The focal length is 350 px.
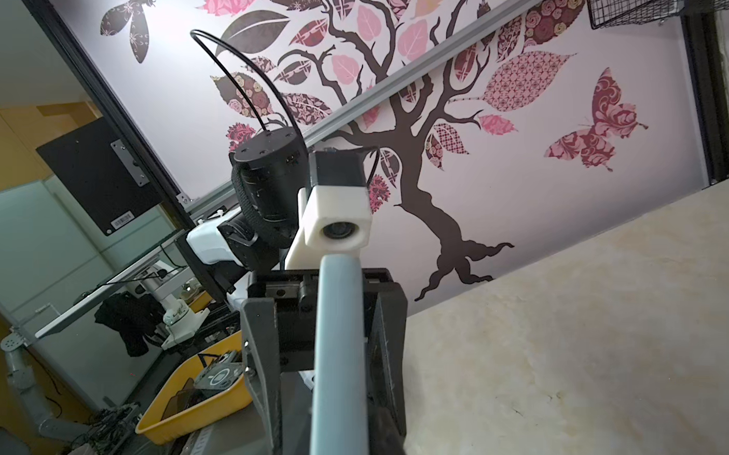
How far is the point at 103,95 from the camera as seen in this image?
68.6cm

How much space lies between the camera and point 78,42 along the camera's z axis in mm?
671

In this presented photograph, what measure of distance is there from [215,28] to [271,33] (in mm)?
109

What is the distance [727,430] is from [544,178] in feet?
1.564

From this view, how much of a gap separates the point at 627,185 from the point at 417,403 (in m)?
0.606

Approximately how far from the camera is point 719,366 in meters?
0.436

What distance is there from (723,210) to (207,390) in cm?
110.6

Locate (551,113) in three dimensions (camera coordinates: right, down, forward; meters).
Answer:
(0.367, -0.212, 0.712)

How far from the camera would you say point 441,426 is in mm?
538

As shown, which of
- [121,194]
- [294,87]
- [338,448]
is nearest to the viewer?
[338,448]

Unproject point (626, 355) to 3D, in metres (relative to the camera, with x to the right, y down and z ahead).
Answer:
(0.357, 0.165, 0.498)

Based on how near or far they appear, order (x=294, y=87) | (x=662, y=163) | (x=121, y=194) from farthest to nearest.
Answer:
(x=121, y=194)
(x=662, y=163)
(x=294, y=87)

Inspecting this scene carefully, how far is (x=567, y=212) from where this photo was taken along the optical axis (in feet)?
2.567

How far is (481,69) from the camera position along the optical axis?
685mm

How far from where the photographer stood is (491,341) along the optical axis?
0.628m

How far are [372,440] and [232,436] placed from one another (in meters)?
0.821

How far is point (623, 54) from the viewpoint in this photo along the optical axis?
2.214ft

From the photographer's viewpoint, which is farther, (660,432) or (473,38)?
(473,38)

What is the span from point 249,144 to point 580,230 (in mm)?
765

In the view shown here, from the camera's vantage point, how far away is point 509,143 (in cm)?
73.4

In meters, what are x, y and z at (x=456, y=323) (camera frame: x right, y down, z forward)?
(0.181, 0.179, 0.705)

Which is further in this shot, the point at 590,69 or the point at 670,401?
the point at 590,69

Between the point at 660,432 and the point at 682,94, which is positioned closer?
the point at 660,432
